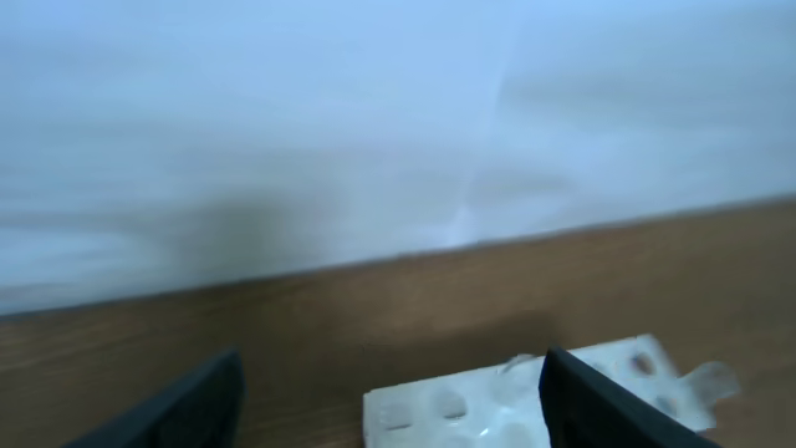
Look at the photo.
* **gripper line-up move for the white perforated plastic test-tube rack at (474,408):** right by 1.5 inches, down by 4.1 inches
